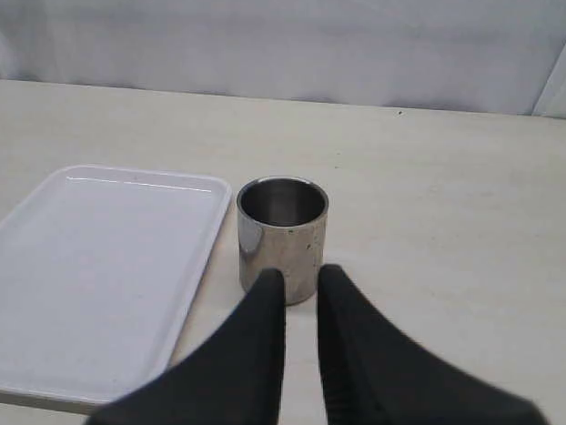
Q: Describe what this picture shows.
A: A shiny metal cup stands beside a white tray on a pale wooden surface, with the dark fingers of a gripper reaching in from the bottom edge.
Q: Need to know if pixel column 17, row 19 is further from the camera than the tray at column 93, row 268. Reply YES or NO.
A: YES
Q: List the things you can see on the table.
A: a metal cup, a white tray
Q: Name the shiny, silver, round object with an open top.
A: a metal cup
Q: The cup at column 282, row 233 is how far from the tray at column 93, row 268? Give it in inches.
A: Around 6.7 in, point to point.
